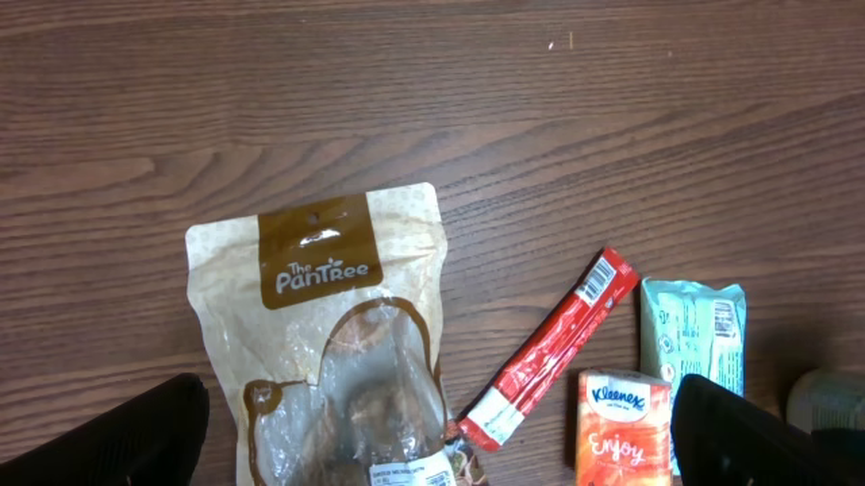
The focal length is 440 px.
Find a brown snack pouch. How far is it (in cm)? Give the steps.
Pixel: (316, 299)
Endpoints: (205, 344), (440, 333)
Size in pixels = sqrt((440 - 205)^2 + (344 - 333)^2) = 235 px
True size: about 14.1 cm
Depth = focal length * true size / size in pixels = 440 * 14.1 / 235 = 26.4 cm
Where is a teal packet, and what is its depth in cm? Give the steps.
Pixel: (692, 319)
Endpoints: (641, 340), (744, 340)
Size in pixels = 744 - 641 = 103 px
True size: about 7.3 cm
Depth = focal length * true size / size in pixels = 440 * 7.3 / 103 = 31.2 cm
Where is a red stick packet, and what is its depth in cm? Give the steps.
Pixel: (527, 377)
Endpoints: (474, 440), (624, 261)
Size in pixels = sqrt((624 - 474)^2 + (440 - 261)^2) = 234 px
True size: about 15.7 cm
Depth = focal length * true size / size in pixels = 440 * 15.7 / 234 = 29.5 cm
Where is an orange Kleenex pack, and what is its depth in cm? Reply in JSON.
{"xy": [623, 413], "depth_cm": 26.7}
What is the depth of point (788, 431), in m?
0.069
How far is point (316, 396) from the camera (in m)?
0.258
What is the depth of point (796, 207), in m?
0.339
